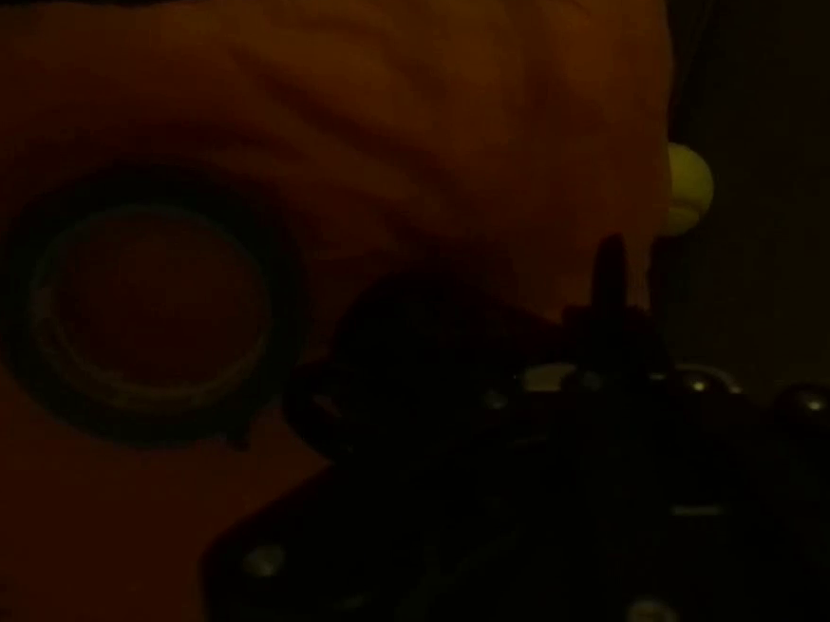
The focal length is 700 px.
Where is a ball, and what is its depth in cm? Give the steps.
Location: (691, 186)
Edges: (685, 232), (692, 150)
Size in the image = √((692 − 685)² + (232 − 150)²) = 82 px
Real size ≈ 5.1 cm
Distance from the camera = focal length × real size ÷ size in the image = 700 × 5.1 ÷ 82 = 43.5 cm
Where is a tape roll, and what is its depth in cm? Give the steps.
Location: (15, 314)
Edges: (109, 438), (182, 173)
Size in the image = √((182 − 109)² + (438 − 173)²) = 275 px
Real size ≈ 10.5 cm
Distance from the camera = focal length × real size ÷ size in the image = 700 × 10.5 ÷ 275 = 26.7 cm
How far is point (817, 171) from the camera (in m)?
0.390
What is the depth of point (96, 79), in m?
0.254
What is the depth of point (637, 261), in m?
0.358
